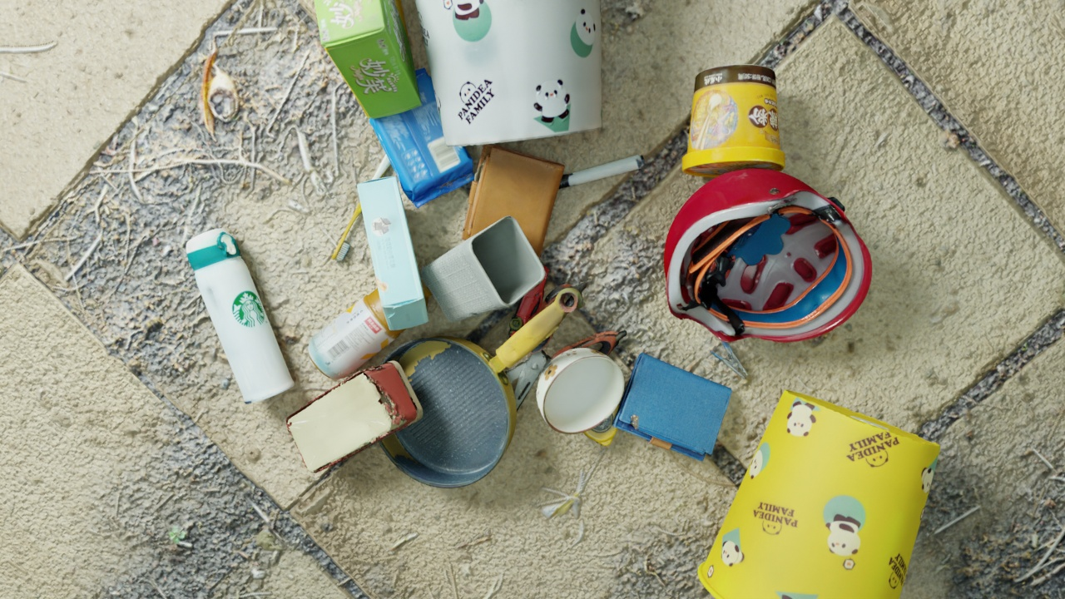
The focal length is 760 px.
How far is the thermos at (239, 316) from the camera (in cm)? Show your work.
Opposite edges: (204, 232), (270, 397)
Actual span across the line of sight ≈ 23.1 cm
Span in pixels = sqrt((270 - 204)^2 + (397 - 232)^2) = 178 px
Depth = focal length * actual span / span in pixels = 760 * 23.1 / 178 = 98.6 cm
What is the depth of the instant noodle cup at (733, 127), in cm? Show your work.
Opposite edges: (733, 65), (733, 170)
Actual span across the line of sight ≈ 12.6 cm
Span in pixels = 170 - 65 = 105 px
Depth = focal length * actual span / span in pixels = 760 * 12.6 / 105 = 91.2 cm
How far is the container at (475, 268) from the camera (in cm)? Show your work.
Opposite edges: (437, 303), (532, 246)
Actual span across the line of sight ≈ 13.4 cm
Span in pixels = sqrt((532 - 437)^2 + (303 - 246)^2) = 111 px
Depth = focal length * actual span / span in pixels = 760 * 13.4 / 111 = 91.7 cm
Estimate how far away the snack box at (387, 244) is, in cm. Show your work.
Opposite edges: (373, 180), (408, 329)
Actual span across the line of sight ≈ 18.5 cm
Span in pixels = sqrt((408 - 373)^2 + (329 - 180)^2) = 153 px
Depth = focal length * actual span / span in pixels = 760 * 18.5 / 153 = 91.9 cm
